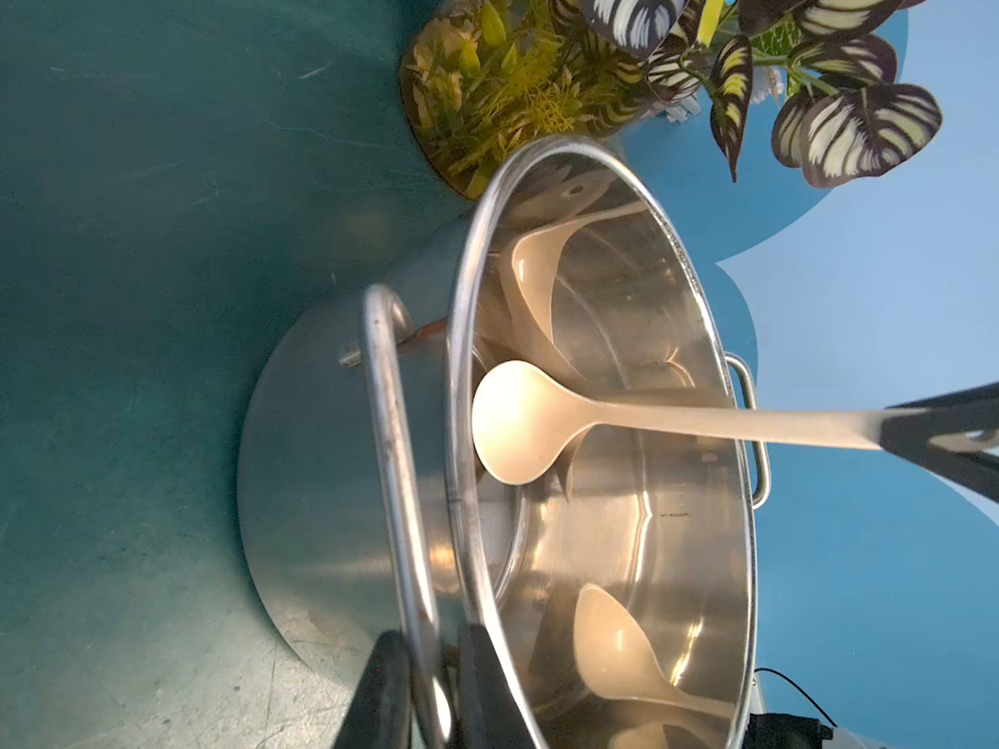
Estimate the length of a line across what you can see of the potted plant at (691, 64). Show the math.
Real size ≈ 29.3 cm
Edge pixels: (402, 64), (897, 64)
Size in the image = 897 - 402 = 495 px
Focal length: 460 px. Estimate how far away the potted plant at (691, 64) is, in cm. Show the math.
Depth = focal length · real size / size in the image = 460 · 29.3 / 495 = 27.2 cm
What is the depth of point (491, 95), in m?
0.329
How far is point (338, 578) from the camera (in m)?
0.166
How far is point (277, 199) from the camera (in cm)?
27.2
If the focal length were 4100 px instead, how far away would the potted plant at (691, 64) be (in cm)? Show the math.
Depth = focal length · real size / size in the image = 4100 · 29.3 / 495 = 242.7 cm
